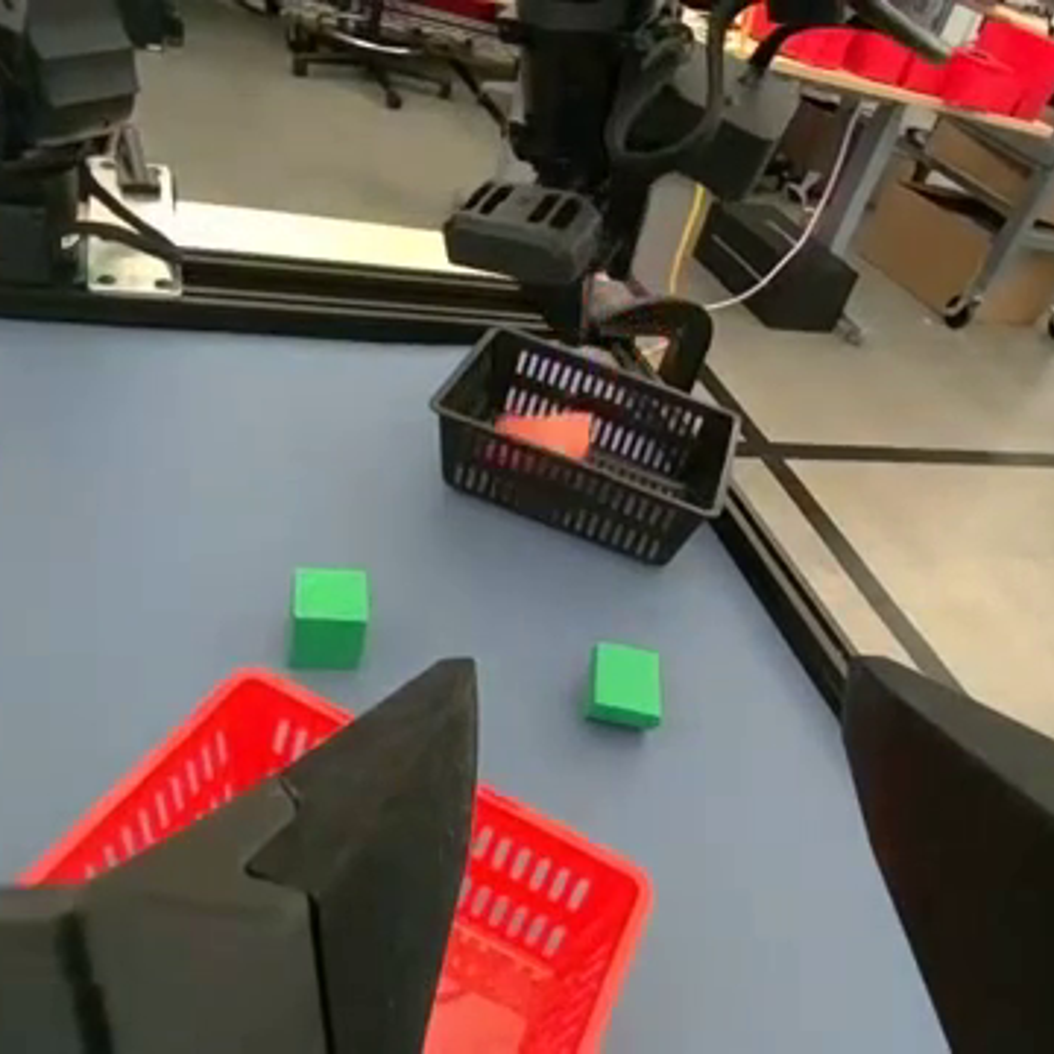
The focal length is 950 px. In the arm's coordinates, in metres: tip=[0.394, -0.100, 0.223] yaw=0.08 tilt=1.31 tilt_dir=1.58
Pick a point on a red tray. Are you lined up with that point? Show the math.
Red tray: pixel (554, 894)
Spot straight below the gripper: below the image
Error right in the image ≈ 0.034 m
Error up in the image ≈ 0.100 m
Image right, in the arm's axes = (cos(yaw), sin(yaw)) = (cos(0.08), sin(0.08)) = (0.997, 0.080)
Image up, in the arm's axes = (-sin(yaw), cos(yaw)) = (-0.080, 0.997)
Move = error right * image right + error up * image up = 0.034 * (0.997, 0.080) + 0.100 * (-0.080, 0.997) = (0.026, 0.102) m
Target = tip + move = (0.394, -0.100) + (0.026, 0.102) = (0.420, 0.002) m
Distance to move = sqrt(0.026^2 + 0.102^2) = 0.105 m
Lined up (within 0.02 m)? 0.105 >= 0.02, so no
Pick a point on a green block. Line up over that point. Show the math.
Green block: pixel (326, 587)
Spot straight below the gripper: below the image
Error right in the image ≈ -0.064 m
Error up in the image ≈ 0.222 m
Image right, in the arm's axes = (cos(yaw), sin(yaw)) = (cos(0.08), sin(0.08)) = (0.997, 0.080)
Image up, in the arm's axes = (-sin(yaw), cos(yaw)) = (-0.080, 0.997)
Move = error right * image right + error up * image up = -0.064 * (0.997, 0.080) + 0.222 * (-0.080, 0.997) = (-0.082, 0.216) m
Target = tip + move = (0.394, -0.100) + (-0.082, 0.216) = (0.312, 0.116) m
Distance to move = sqrt((-0.082)^2 + 0.216^2) = 0.231 m
Lined up before moving (within 0.02 m)? 0.231 >= 0.02, so no
